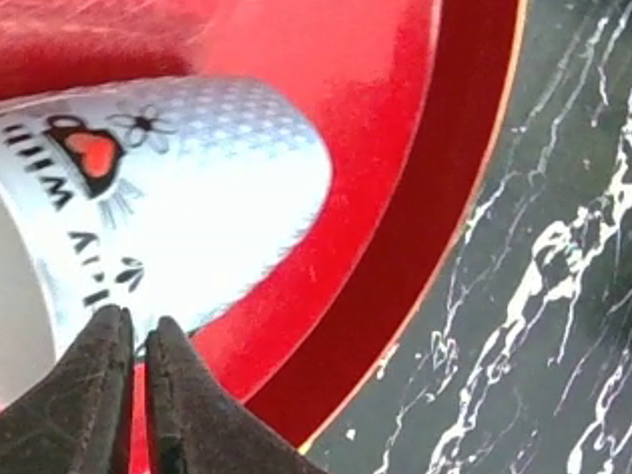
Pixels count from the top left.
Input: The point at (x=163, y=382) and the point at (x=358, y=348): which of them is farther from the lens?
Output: Comparing the point at (x=163, y=382) with the point at (x=358, y=348), the object at greater depth is the point at (x=358, y=348).
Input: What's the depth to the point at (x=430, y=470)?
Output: In this image, the depth of the point at (x=430, y=470) is roughly 431 millimetres.
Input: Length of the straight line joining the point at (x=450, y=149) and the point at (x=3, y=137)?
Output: Measured in 3D, the distance from the point at (x=450, y=149) to the point at (x=3, y=137) is 180 millimetres.
